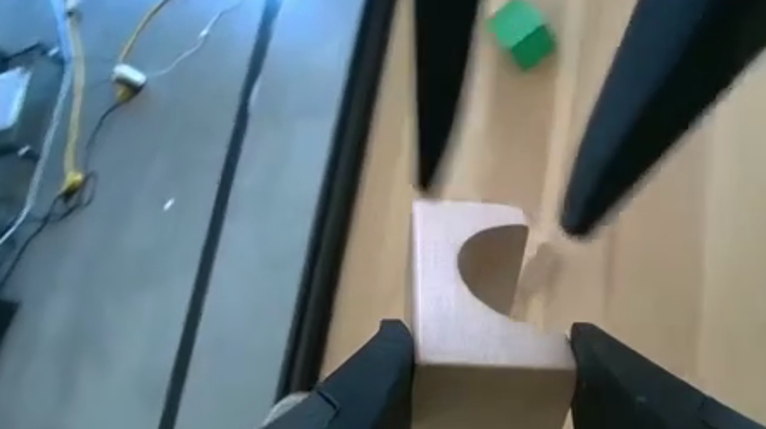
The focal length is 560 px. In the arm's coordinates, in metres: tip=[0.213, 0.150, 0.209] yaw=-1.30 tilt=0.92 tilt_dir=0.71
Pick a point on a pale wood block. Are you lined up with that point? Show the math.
Pale wood block: at (475, 340)
Where the gripper would land if lowered straight down: (496, 349)
Offset right in the image ≈ -0.002 m
Offset up in the image ≈ 0.001 m
Image right, in the arm's axes = (cos(yaw), sin(yaw)) = (cos(-1.30), sin(-1.30)) = (0.267, -0.964)
Image up, in the arm's axes = (-sin(yaw), cos(yaw)) = (0.964, 0.267)
Move = offset right × image right + offset up × image up = -0.002 × (0.267, -0.964) + 0.001 × (0.964, 0.267) = (0.000, 0.002) m
Target = tip + move = (0.213, 0.150) + (0.000, 0.002) = (0.213, 0.152) m
Length of the move = √(0.000² + 0.002²) = 0.002 m
Lined up (within 0.02 m)? 0.002 < 0.02, so yes
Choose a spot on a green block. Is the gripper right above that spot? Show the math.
Green block: at (518, 33)
Where the gripper would land if lowered straight down: (496, 349)
Offset right in the image ≈ -0.047 m, ignoring height (the point only appears right of the landing spot because of the viewpoint)
Offset up in the image ≈ 0.266 m
Image right, in the arm's axes = (cos(yaw), sin(yaw)) = (cos(-1.30), sin(-1.30)) = (0.267, -0.964)
Image up, in the arm's axes = (-sin(yaw), cos(yaw)) = (0.964, 0.267)
Move = offset right × image right + offset up × image up = -0.047 × (0.267, -0.964) + 0.266 × (0.964, 0.267) = (0.244, 0.116) m
Target = tip + move = (0.213, 0.150) + (0.244, 0.116) = (0.457, 0.266) m
Length of the move = √(0.244² + 0.116²) = 0.270 m
Lined up (within 0.02 m)? 0.270 ≥ 0.02, so no
